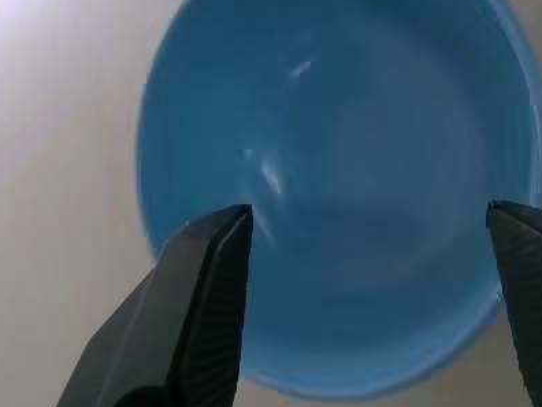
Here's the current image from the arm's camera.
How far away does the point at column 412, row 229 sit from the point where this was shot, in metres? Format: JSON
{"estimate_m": 0.167}
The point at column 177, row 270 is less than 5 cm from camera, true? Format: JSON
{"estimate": false}
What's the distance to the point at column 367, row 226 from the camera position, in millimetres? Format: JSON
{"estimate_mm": 178}
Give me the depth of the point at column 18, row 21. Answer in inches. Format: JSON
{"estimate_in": 13.9}
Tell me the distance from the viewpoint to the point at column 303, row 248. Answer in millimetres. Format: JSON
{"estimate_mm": 188}
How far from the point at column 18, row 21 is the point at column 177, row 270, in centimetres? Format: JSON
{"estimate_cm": 34.1}
